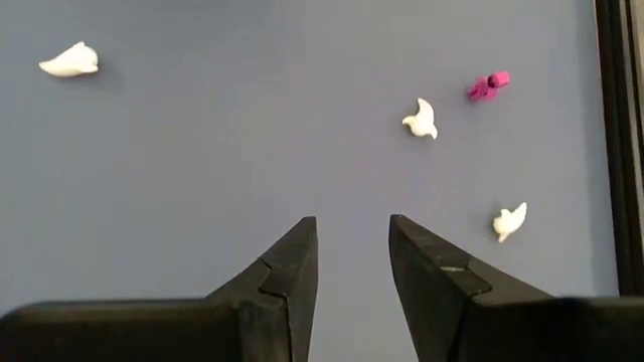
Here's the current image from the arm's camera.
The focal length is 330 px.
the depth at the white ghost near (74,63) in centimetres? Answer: about 19.4 centimetres
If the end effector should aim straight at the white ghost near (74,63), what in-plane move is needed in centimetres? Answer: left by 15.8 centimetres / up by 5.2 centimetres
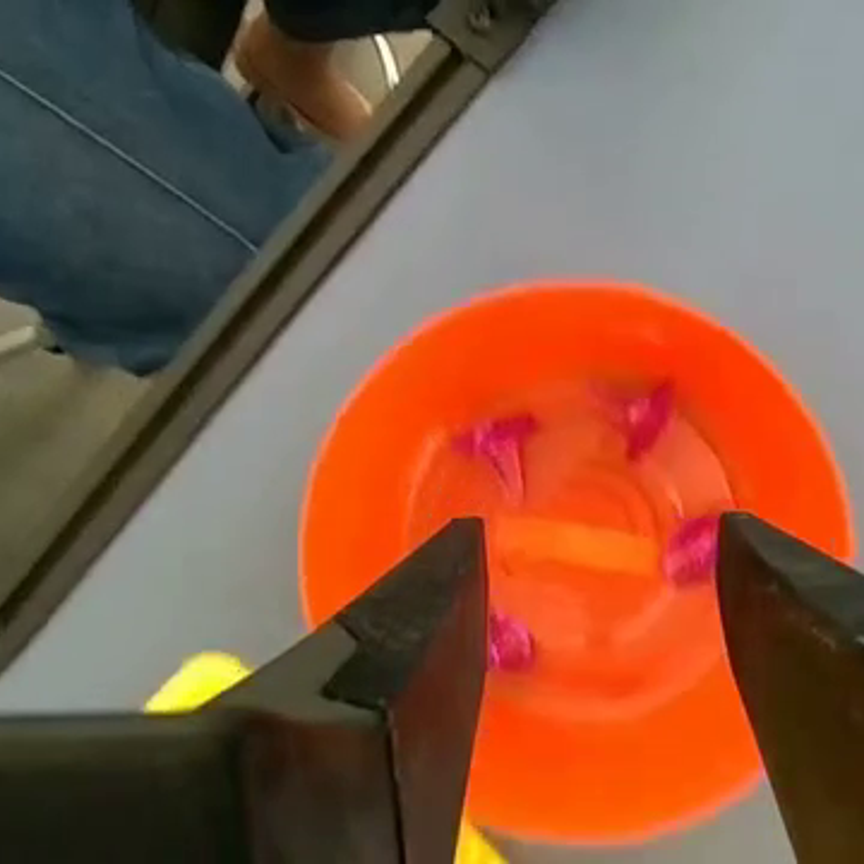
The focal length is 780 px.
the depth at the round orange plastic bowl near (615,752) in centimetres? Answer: about 18.3 centimetres
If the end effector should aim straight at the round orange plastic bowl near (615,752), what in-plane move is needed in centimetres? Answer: right by 1.0 centimetres / down by 7.9 centimetres
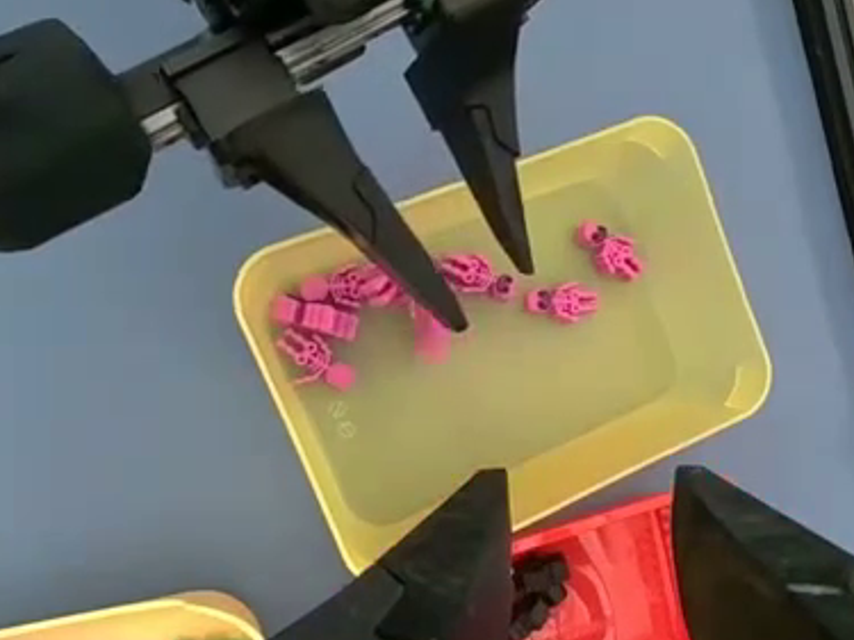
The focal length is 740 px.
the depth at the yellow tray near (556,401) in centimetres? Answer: about 34.6 centimetres
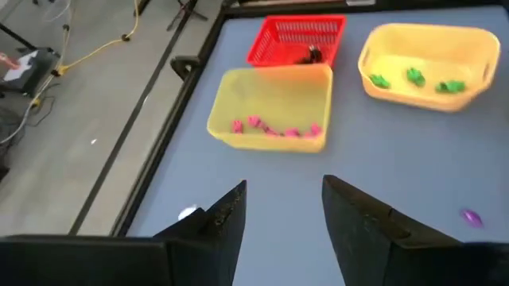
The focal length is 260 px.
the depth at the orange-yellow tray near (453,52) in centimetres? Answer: about 36.9 centimetres
